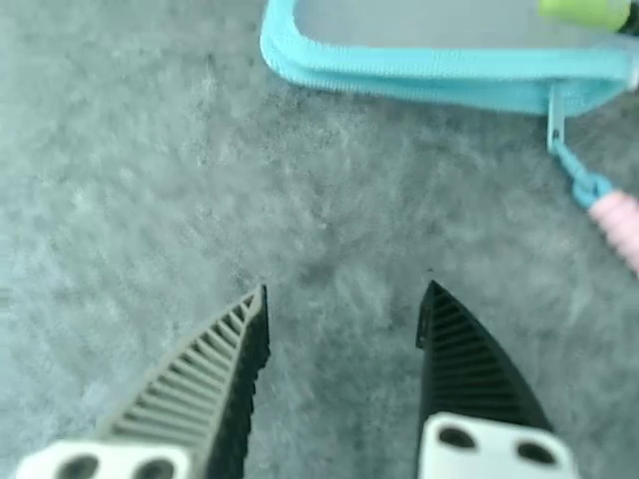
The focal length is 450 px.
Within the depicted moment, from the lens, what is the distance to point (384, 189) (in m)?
0.16

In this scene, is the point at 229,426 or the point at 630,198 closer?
the point at 229,426

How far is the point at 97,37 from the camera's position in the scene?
0.19 meters

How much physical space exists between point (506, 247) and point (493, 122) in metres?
0.04

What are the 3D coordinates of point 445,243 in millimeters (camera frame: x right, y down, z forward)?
(42, 0, 150)

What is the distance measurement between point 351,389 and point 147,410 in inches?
2.86

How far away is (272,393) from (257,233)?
0.178 feet

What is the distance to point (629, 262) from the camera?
14.1 centimetres

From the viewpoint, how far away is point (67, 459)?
0.237 feet

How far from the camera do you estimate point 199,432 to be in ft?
0.27

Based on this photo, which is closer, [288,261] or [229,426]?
[229,426]

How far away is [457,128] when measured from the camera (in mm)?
159

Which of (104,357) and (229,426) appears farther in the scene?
(104,357)

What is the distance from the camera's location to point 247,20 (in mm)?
181

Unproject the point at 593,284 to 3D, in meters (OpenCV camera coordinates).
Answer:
(0.086, 0.013, 0.142)

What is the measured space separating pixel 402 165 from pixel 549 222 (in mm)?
51

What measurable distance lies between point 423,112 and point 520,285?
69 mm

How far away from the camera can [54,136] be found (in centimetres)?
17.7

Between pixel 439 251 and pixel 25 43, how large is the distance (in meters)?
0.19

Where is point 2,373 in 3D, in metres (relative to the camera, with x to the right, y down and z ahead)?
(-0.110, 0.045, 0.157)

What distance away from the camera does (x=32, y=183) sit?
0.569 feet
